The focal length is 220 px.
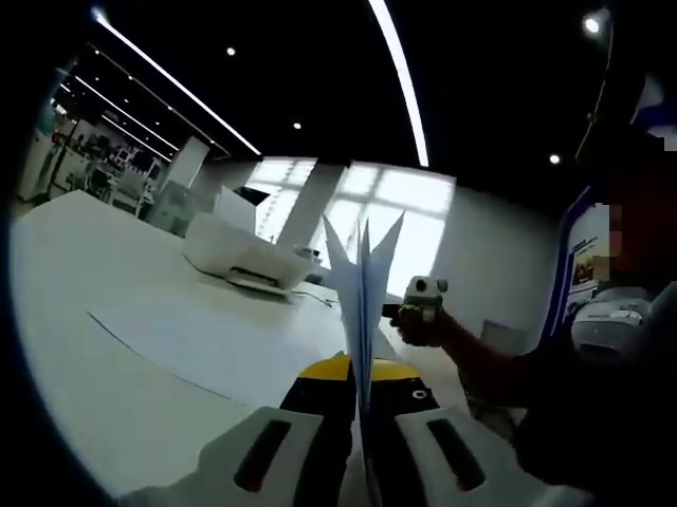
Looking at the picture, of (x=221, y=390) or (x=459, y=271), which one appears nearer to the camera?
(x=221, y=390)

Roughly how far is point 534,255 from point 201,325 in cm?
314.5

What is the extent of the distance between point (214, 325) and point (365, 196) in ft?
10.291

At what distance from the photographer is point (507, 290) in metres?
2.187

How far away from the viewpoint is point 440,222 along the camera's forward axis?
8.992 feet

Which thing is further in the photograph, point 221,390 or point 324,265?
point 324,265

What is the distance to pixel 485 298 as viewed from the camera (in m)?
2.271

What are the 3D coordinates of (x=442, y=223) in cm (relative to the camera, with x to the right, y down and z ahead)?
(115.1, -38.8, 272.5)

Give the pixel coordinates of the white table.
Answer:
(74, 349)

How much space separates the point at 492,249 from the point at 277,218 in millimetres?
3312

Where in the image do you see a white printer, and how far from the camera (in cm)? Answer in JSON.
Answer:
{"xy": [245, 259], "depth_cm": 58.8}

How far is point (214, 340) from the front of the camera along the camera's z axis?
218 millimetres

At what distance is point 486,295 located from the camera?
2.275 m

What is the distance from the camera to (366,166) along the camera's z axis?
340.5cm

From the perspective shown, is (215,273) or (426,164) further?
(426,164)

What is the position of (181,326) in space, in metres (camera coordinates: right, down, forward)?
(-0.208, 0.089, 0.198)

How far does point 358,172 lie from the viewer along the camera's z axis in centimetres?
341.5

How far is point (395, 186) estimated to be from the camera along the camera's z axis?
10.259 ft

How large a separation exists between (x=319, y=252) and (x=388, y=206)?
1.148m
